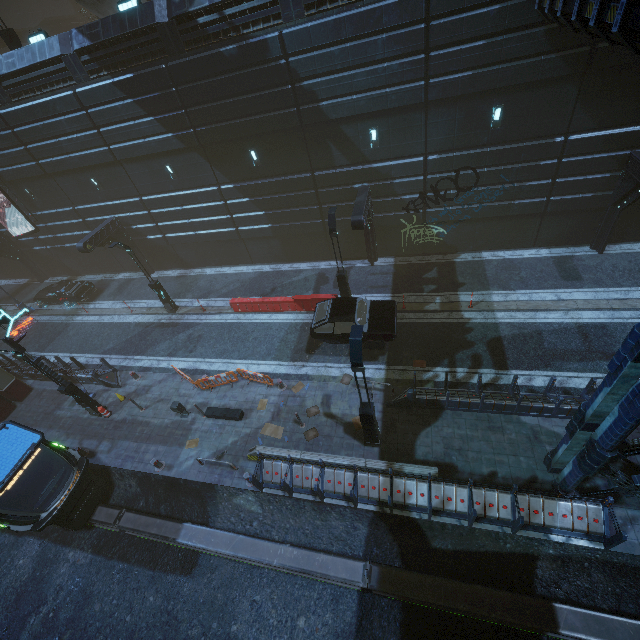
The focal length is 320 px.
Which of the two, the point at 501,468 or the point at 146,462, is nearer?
the point at 501,468

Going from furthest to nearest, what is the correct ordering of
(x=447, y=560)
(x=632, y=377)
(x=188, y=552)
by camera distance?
(x=188, y=552) → (x=447, y=560) → (x=632, y=377)

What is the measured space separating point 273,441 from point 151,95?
18.2 metres

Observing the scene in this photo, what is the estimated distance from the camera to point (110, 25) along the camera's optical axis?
1536 cm

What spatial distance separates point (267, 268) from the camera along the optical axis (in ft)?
75.2

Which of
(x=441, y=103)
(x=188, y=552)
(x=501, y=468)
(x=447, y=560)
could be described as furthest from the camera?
(x=441, y=103)

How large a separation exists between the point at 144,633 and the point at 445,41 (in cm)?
2437

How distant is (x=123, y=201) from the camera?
2167cm

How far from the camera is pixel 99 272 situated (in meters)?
27.9

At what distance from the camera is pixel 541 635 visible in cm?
888

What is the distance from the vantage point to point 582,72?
12.7m

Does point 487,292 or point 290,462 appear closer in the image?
point 290,462

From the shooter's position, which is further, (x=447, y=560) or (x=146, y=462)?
(x=146, y=462)

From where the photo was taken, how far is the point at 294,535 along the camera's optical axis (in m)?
11.7

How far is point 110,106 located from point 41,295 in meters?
16.7

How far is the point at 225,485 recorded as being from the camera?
1258 centimetres

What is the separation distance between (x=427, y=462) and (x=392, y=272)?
37.4 ft

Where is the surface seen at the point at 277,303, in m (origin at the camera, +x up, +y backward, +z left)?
(0.97, -18.89, 2.51)

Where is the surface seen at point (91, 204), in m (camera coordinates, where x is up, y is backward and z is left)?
(8.13, -22.52, 16.08)

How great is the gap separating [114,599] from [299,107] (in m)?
21.9

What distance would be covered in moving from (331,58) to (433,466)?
17189 millimetres

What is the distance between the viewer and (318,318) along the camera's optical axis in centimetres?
1540

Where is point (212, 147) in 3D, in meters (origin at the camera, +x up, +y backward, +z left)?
(9.70, -18.00, 6.05)
